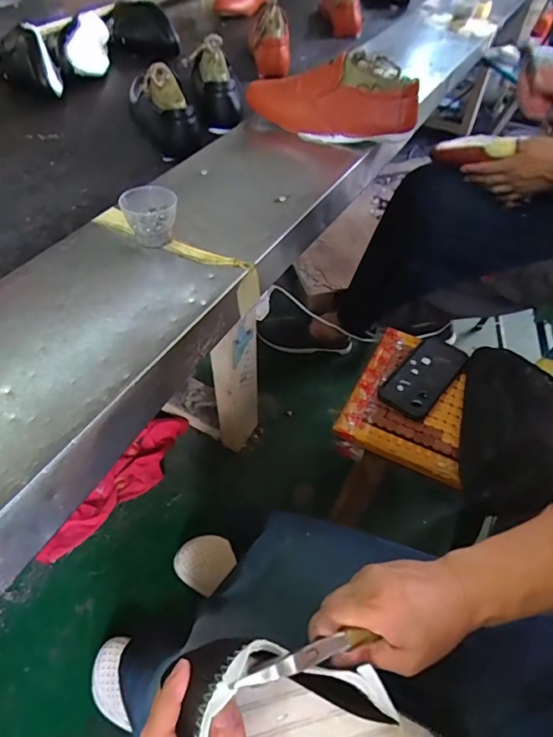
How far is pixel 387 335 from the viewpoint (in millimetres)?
824

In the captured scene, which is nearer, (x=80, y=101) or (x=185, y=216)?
(x=185, y=216)

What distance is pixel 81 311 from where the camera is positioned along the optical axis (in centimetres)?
48.9

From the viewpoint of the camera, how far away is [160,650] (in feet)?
2.953

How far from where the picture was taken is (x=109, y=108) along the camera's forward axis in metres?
0.876

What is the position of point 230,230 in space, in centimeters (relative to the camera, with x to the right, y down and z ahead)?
(-5.8, -17.4, 59.3)

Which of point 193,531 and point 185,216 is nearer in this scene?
point 185,216

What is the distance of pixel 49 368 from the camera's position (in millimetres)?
442

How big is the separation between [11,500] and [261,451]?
33.59 inches

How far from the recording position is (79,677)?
867 mm

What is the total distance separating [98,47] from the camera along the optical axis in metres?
1.024

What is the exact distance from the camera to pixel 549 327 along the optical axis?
3.928ft

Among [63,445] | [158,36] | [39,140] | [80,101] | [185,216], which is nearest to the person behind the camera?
[63,445]

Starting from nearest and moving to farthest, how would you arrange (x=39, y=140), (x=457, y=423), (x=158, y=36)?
1. (x=457, y=423)
2. (x=39, y=140)
3. (x=158, y=36)

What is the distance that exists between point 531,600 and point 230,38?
1515mm

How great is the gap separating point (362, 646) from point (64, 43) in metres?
1.089

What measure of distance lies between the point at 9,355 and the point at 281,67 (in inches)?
35.73

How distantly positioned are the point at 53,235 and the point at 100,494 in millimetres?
669

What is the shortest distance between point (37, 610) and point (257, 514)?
488 mm

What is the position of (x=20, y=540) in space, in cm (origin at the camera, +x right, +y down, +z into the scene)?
(-19.5, 13.1, 35.8)

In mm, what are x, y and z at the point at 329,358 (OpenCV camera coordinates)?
(159, -29, 1406)

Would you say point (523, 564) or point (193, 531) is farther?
point (193, 531)

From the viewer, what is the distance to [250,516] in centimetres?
110.9
